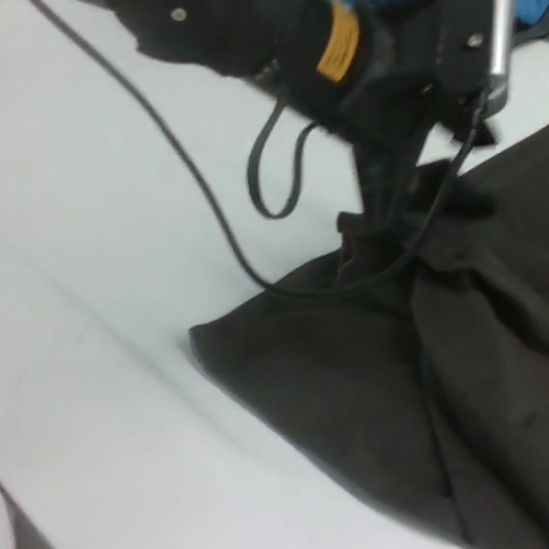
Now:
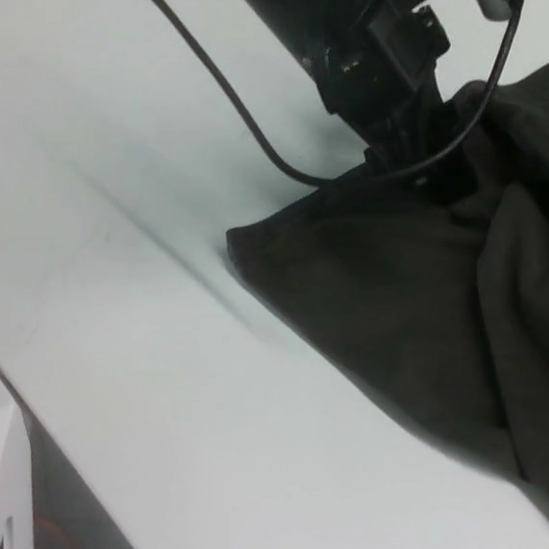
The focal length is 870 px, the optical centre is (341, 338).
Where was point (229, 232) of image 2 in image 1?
[191, 329]
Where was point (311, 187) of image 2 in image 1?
[263, 286]
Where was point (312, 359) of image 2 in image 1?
[274, 442]
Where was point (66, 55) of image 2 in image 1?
[38, 171]
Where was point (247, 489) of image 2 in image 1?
out of view
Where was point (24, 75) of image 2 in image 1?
out of view
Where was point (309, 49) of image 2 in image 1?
moved
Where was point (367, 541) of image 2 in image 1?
out of view
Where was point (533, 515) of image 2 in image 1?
out of view
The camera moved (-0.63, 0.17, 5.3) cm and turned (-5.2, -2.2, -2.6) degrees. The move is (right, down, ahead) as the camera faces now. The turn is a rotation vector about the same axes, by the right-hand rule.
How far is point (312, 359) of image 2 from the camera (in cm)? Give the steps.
In image 1: (274, 442)
Lens distortion: small
Corrected for the turn = (274, 442) rotated by (5.2, 2.2, 2.6) degrees = (305, 360)
Shift in x = 305 − 312 = -7 px, too small to triangulate
Estimated depth ≈ 49.8 cm
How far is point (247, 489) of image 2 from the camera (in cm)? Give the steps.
In image 1: out of view, so can't triangulate
Estimated depth ≈ 45.9 cm
